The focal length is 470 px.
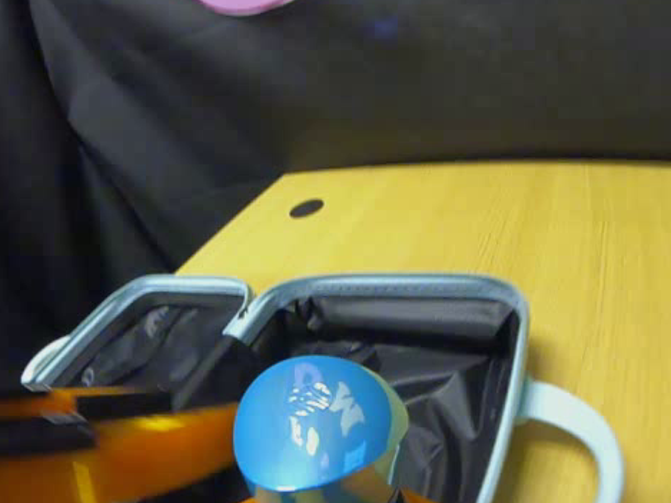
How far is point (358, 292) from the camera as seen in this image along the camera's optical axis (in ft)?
1.24

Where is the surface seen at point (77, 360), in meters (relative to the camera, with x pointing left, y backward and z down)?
(0.282, -0.432, 0.128)

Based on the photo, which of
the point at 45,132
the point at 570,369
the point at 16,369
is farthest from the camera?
the point at 16,369

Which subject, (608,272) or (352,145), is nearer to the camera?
(608,272)

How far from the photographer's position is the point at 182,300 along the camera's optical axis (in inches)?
18.96

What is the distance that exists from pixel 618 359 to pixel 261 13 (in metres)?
0.68

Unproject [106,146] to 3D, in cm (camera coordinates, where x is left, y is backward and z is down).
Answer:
(50.3, -91.1, -27.9)

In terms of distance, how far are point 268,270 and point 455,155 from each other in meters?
0.34

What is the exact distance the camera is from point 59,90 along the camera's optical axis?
847mm

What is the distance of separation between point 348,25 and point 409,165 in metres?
0.27

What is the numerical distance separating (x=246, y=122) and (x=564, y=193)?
52.7 centimetres

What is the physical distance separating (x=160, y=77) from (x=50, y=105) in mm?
308

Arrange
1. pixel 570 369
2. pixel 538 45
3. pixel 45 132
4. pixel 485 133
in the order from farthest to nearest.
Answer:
pixel 45 132 → pixel 485 133 → pixel 538 45 → pixel 570 369

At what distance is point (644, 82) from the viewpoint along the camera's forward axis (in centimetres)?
45.7

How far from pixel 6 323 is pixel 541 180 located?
3.707 ft

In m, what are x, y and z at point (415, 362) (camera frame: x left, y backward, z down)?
(-0.066, -0.359, 0.101)

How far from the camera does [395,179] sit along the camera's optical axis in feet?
2.35

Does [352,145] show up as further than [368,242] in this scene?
Yes

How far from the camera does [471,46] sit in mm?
537

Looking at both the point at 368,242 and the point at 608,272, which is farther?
the point at 368,242

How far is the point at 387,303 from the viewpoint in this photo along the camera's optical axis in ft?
1.21

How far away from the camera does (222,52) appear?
0.68 meters

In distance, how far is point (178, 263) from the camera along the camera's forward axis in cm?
108.5
